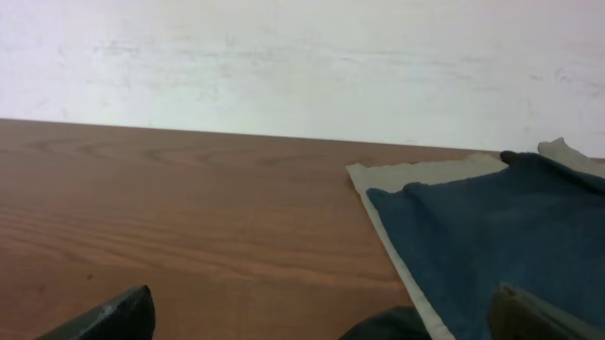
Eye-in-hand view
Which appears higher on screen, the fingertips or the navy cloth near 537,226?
the navy cloth near 537,226
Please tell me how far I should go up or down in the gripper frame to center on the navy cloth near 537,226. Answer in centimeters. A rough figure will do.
down 11 centimeters
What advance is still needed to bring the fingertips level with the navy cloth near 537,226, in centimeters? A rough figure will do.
24 centimeters
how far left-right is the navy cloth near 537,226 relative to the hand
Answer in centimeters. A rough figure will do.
right 23 centimeters
